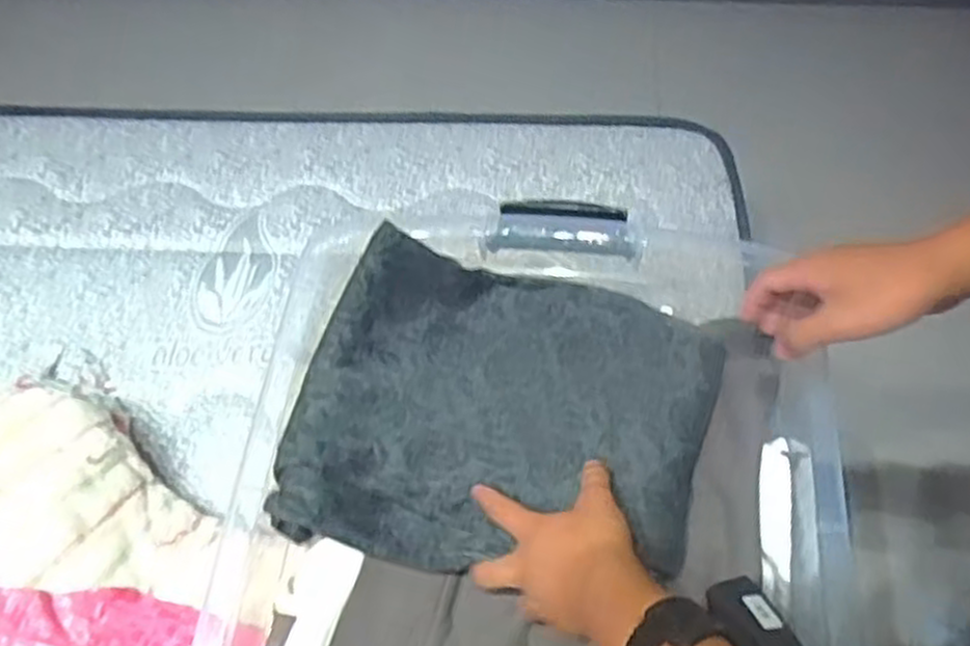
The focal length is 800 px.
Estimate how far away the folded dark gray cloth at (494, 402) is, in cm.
61.9
